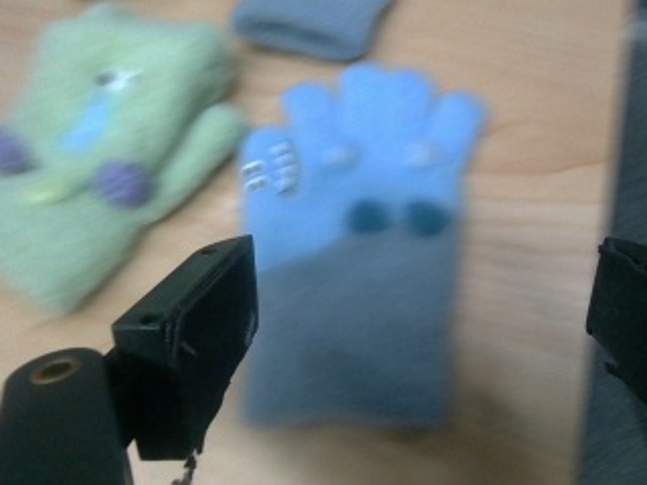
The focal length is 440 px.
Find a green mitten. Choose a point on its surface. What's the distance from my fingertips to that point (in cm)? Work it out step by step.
Where the fingertips would meet: pixel (414, 267), depth ≈ 11.2 cm
Green mitten: pixel (116, 136), depth ≈ 14.5 cm
Forward = object depth - fingertip depth = 14.5 - 11.2 = 3.3 cm
Right of the fingertips ≈ -9.6 cm
Down from the fingertips ≈ -4.2 cm
Total distance = √(forward² + right² + down²) = √(3.3² + (-9.6)² + (-4.2)²) = 11.0 cm
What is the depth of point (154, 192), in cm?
14.7
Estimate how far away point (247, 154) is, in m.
0.156
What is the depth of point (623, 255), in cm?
8.4
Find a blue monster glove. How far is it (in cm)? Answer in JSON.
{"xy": [352, 172], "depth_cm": 15.1}
